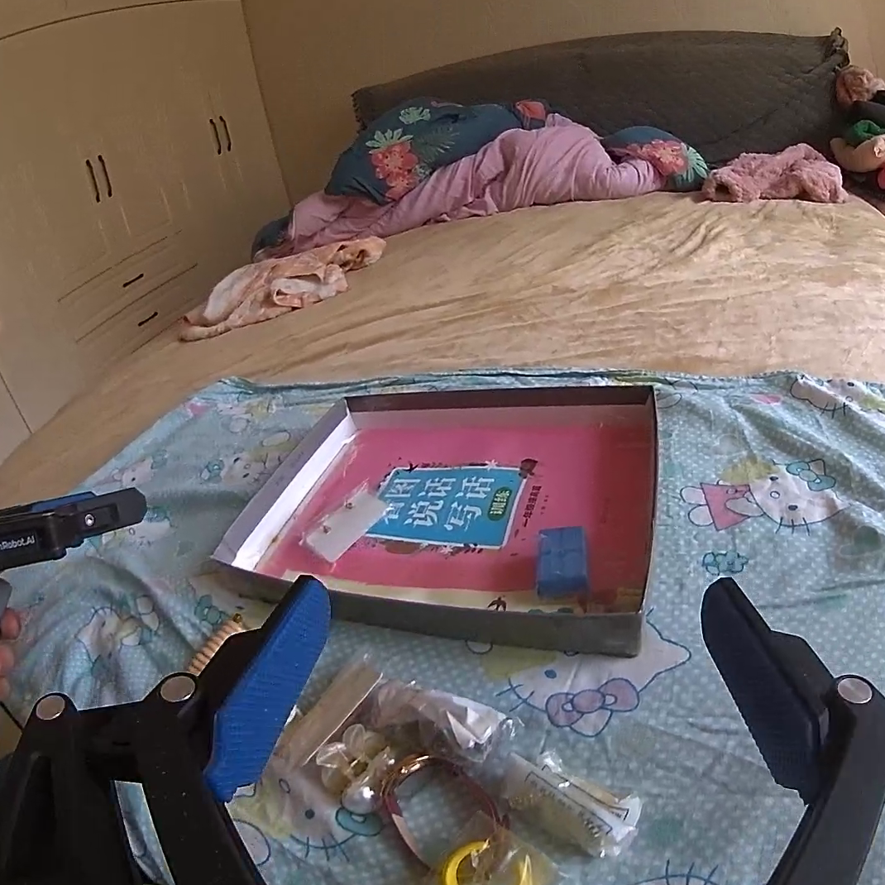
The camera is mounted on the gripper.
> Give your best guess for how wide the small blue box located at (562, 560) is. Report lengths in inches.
1.1 in
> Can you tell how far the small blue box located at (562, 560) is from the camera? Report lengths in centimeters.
28.8 cm
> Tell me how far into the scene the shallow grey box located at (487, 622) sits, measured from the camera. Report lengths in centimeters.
26.2 cm
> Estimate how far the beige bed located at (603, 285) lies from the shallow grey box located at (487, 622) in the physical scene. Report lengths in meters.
0.605 m
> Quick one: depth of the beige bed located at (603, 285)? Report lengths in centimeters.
73.9 cm
